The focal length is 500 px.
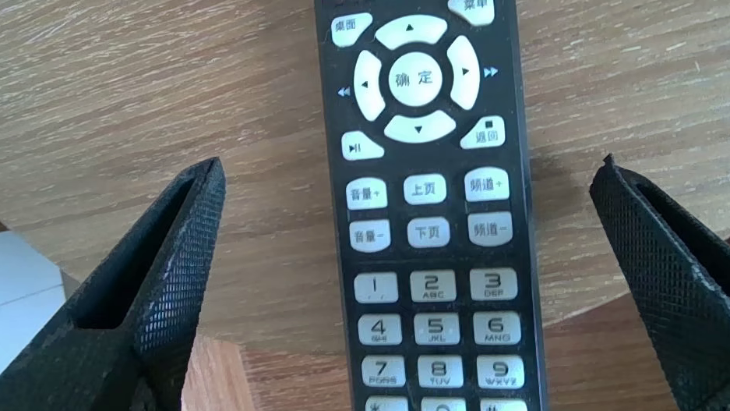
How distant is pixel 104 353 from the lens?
67mm

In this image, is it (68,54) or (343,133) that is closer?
(343,133)

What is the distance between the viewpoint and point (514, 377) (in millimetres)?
121

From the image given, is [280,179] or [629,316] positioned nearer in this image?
[280,179]

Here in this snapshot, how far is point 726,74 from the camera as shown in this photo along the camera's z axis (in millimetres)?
125

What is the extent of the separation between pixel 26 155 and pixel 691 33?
219 millimetres

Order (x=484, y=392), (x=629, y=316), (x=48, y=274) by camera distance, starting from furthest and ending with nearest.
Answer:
(x=48, y=274) → (x=629, y=316) → (x=484, y=392)

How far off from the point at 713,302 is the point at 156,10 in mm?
169

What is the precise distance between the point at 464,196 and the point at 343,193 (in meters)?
0.031

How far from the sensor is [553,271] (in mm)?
142

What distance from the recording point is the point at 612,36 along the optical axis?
131mm

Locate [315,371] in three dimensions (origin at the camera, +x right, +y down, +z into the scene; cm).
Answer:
(-2.8, 9.2, 28.1)

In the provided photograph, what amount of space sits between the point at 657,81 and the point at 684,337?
0.244 feet

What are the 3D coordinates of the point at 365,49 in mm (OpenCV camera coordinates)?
(0, -39, 124)

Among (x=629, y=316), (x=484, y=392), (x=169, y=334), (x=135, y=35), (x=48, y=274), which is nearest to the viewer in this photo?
(x=169, y=334)

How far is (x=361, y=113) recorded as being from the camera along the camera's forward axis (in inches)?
4.94

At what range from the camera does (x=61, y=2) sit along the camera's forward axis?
173 mm

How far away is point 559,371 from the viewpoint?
0.245 meters

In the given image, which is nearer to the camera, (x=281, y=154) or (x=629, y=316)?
(x=281, y=154)

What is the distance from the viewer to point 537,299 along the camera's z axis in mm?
119

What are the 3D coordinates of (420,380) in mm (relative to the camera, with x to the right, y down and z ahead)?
(14, 44, 128)

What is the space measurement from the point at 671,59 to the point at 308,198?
10.7 centimetres

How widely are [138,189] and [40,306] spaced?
30.89 inches
